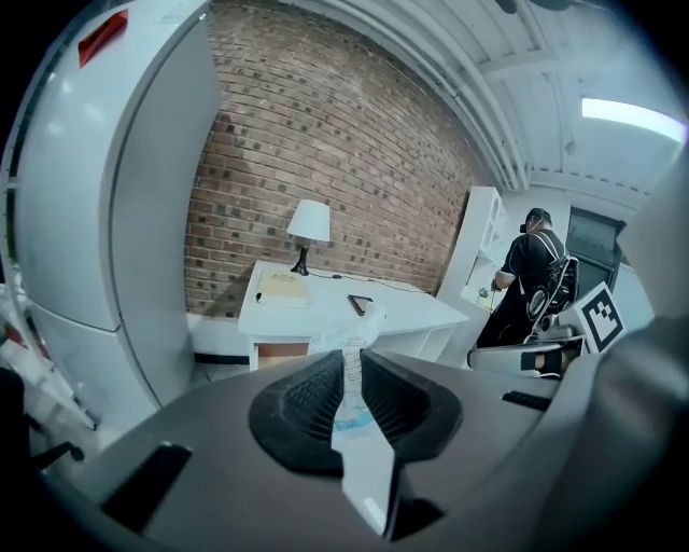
**Is it the spot at pixel (233, 203) or the spot at pixel (474, 206) that's farther from the camera? Tell me briefly.**
The more distant is the spot at pixel (474, 206).

**The spot at pixel (494, 240) or the spot at pixel (418, 335), farther from camera? Tell me briefly.**
That's the spot at pixel (494, 240).

**Estimate depth: the spot at pixel (379, 170). (in millimetres) Roughly is fine. Tell me briefly.**
I'd say 965 millimeters.

**Which of the spot at pixel (447, 290) or the spot at pixel (487, 357) is the shorter distance from the camera? Tell me briefly.**
The spot at pixel (487, 357) sits closer.

**Straight-line distance, the spot at pixel (418, 335) to the spot at pixel (487, 357), in millimetres? Roughly is fine. Tell me briefly.**
Estimated: 791 millimeters.

**need distance the spot at pixel (494, 240) to the spot at pixel (447, 290)
(in millimetres) Roughly is fine. Tell me briefly.**
Around 908 millimeters, point to point.

